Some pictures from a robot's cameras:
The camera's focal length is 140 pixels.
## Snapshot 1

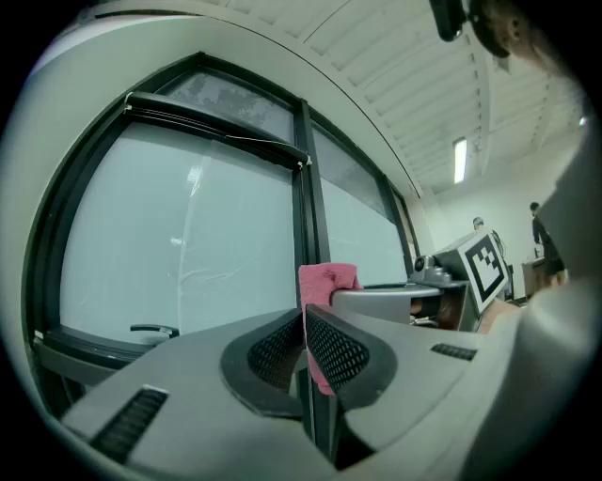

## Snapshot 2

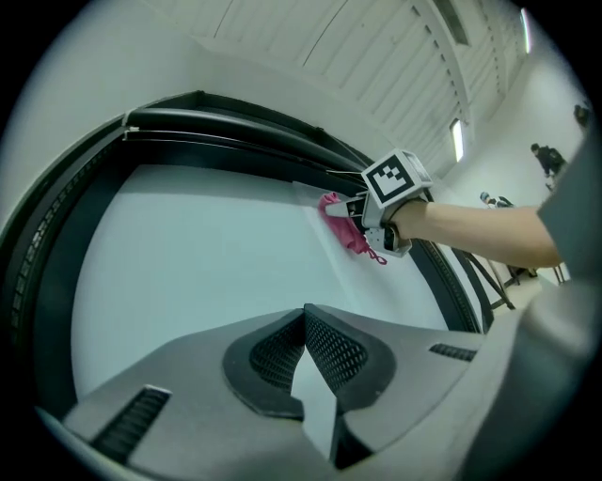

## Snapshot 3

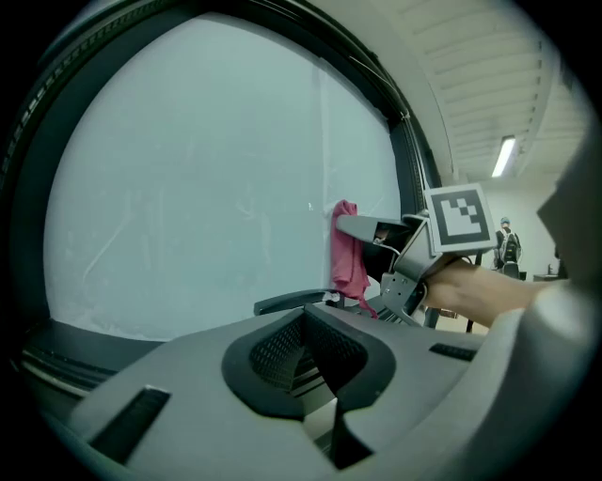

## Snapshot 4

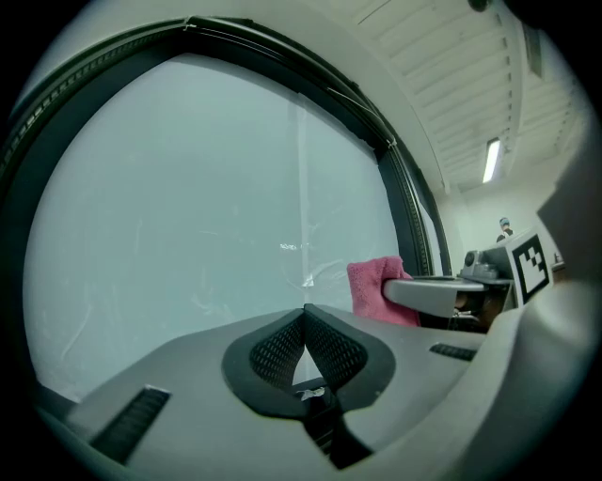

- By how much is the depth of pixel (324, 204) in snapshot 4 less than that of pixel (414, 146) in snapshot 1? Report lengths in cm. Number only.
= 127
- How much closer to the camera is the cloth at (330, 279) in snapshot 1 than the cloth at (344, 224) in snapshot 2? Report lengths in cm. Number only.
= 15
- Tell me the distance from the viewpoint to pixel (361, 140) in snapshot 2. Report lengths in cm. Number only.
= 130
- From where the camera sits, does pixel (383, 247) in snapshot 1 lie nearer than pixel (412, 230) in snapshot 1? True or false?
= True
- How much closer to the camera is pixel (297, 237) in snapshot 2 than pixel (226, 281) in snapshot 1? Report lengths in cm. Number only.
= 13
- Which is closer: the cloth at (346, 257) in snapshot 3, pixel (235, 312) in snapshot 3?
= pixel (235, 312) in snapshot 3
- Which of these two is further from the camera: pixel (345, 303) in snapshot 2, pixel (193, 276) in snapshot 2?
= pixel (345, 303) in snapshot 2
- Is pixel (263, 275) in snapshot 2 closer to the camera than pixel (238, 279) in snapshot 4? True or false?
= False
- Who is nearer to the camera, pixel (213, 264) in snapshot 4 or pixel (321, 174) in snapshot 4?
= pixel (213, 264) in snapshot 4
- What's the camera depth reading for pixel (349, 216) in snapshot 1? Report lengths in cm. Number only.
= 99
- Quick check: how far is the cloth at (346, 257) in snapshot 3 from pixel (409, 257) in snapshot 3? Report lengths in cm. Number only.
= 10
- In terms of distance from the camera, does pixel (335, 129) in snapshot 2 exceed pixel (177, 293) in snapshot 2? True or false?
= True
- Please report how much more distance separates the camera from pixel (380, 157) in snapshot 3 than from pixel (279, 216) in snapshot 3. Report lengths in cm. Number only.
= 21
